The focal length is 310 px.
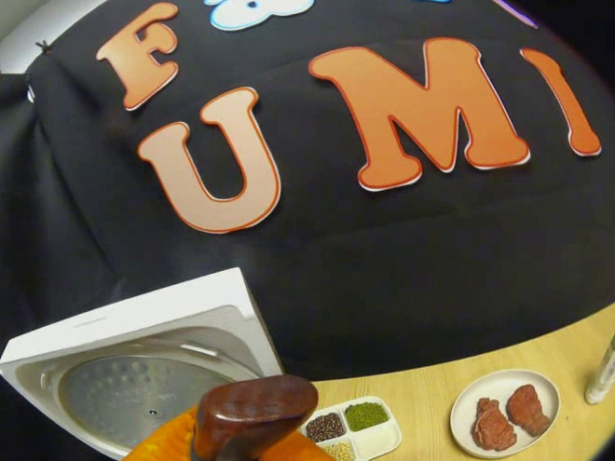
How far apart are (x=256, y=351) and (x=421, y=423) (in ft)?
1.43

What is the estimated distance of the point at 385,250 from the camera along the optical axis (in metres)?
0.60

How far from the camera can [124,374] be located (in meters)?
0.16

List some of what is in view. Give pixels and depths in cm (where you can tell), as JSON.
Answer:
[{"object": "white tube", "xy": [613, 349]}, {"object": "raised lid", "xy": [143, 370], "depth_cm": 16.0}]

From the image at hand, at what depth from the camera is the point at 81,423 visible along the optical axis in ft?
0.51

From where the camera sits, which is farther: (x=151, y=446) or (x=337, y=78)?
(x=337, y=78)

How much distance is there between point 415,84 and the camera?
1.548ft

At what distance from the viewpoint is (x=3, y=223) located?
495 mm

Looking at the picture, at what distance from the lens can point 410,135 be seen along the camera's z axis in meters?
0.51

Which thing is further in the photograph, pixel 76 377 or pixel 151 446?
pixel 76 377

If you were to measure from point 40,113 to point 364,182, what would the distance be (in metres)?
0.92

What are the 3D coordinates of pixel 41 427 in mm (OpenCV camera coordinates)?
(-543, 482, 310)

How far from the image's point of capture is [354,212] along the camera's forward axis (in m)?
0.58

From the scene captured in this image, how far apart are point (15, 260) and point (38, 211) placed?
0.19m

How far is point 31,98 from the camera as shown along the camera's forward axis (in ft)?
1.86

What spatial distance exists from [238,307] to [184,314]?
2.9 cm

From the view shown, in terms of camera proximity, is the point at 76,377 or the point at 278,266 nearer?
the point at 76,377

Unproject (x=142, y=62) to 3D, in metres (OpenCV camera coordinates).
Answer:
(-0.336, -0.473, 0.526)
